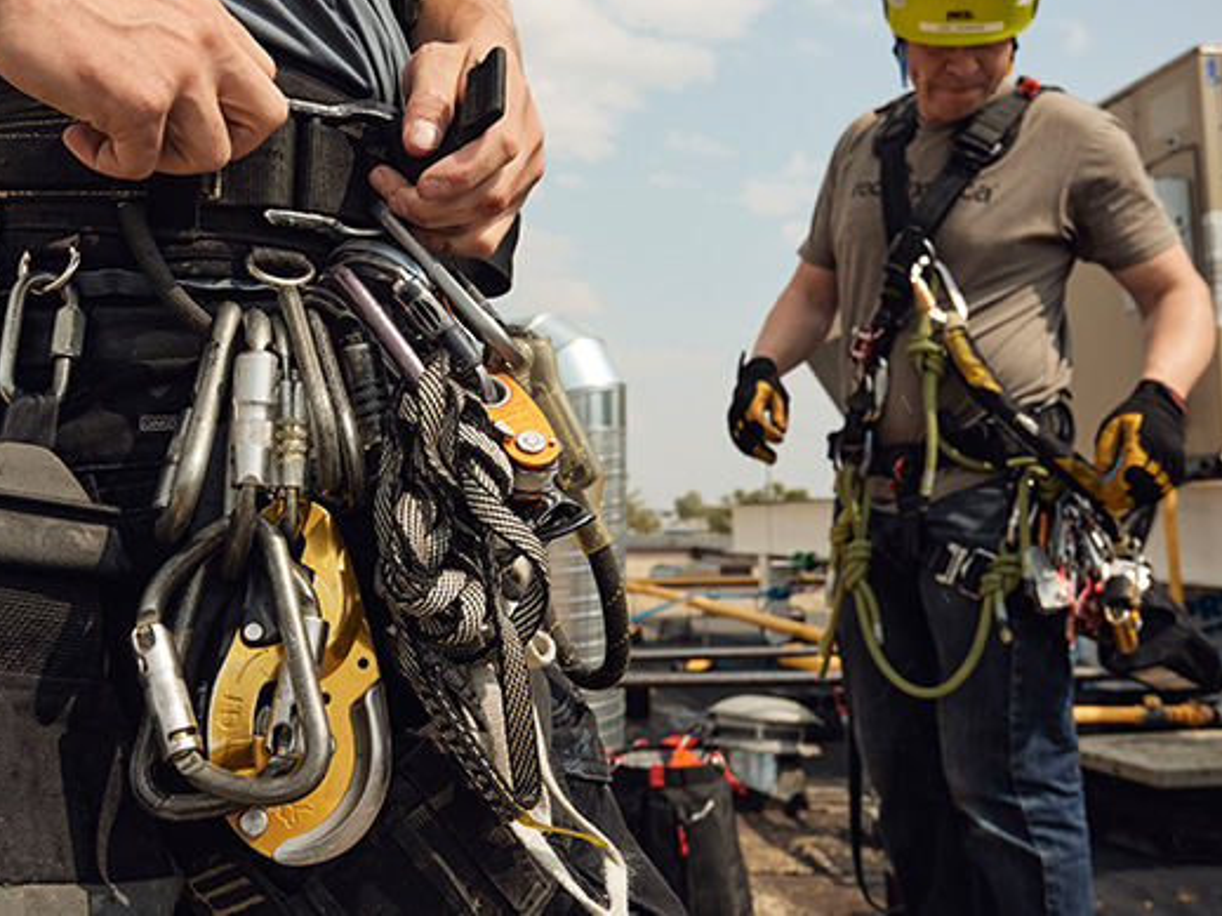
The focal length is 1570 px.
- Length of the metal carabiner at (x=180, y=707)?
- 5.0 inches
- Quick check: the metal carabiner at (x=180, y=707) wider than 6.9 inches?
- No
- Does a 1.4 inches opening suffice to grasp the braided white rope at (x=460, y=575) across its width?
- No
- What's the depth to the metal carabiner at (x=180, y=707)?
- 26.3 inches
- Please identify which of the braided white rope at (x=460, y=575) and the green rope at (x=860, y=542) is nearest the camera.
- The braided white rope
